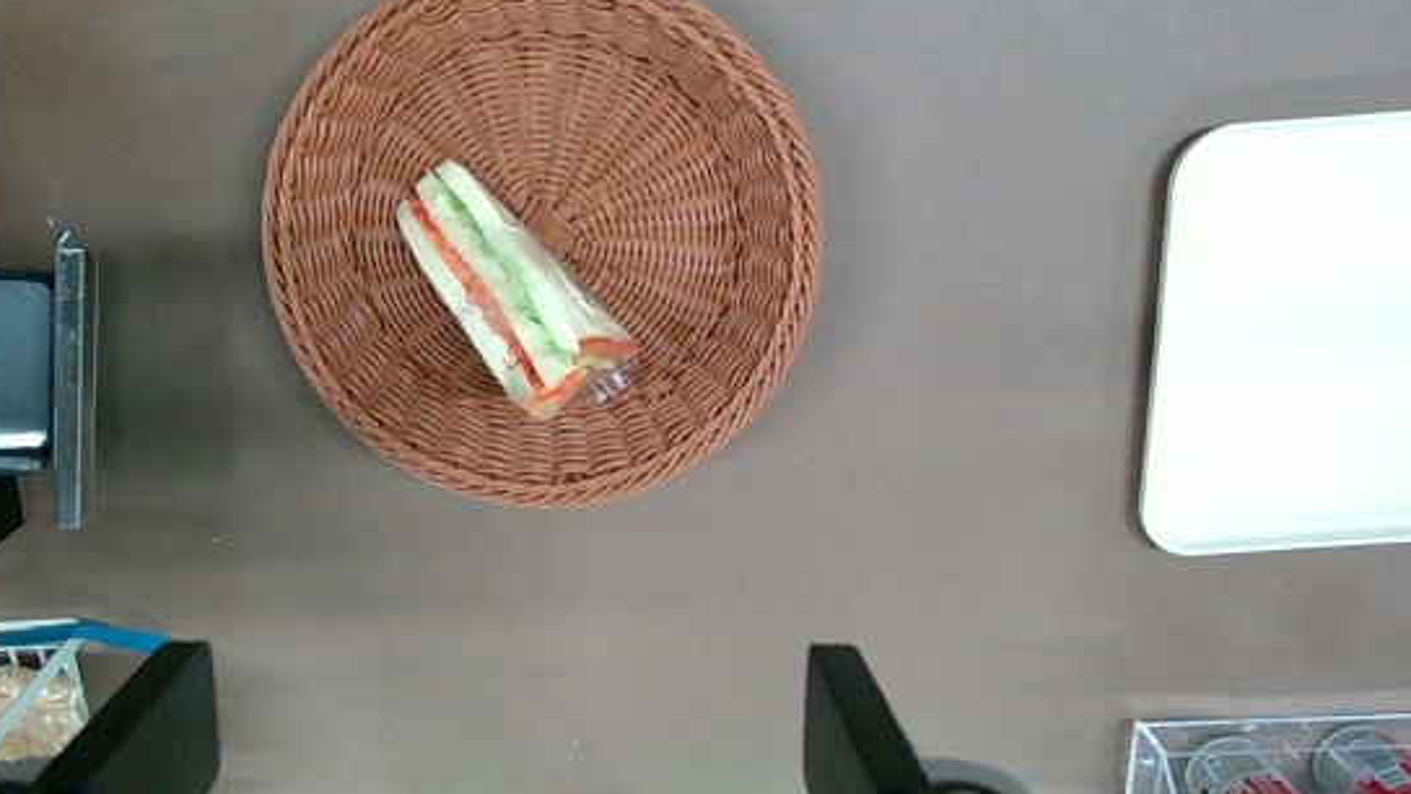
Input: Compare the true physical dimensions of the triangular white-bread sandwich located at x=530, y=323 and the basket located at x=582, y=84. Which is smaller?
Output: triangular white-bread sandwich
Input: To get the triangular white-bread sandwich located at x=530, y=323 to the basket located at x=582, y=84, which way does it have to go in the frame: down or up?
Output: up
